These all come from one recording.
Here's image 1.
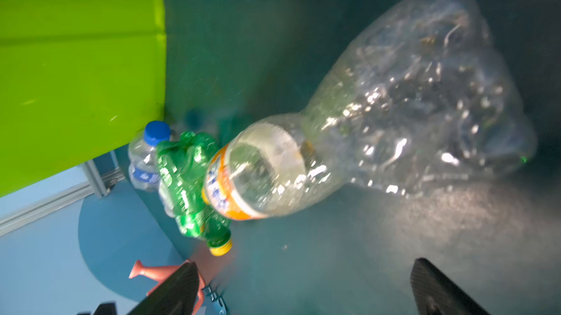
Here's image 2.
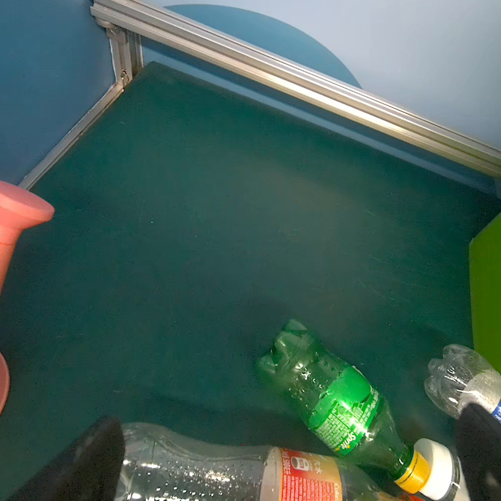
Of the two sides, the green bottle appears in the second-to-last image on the left.
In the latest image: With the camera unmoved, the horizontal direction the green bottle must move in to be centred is left.
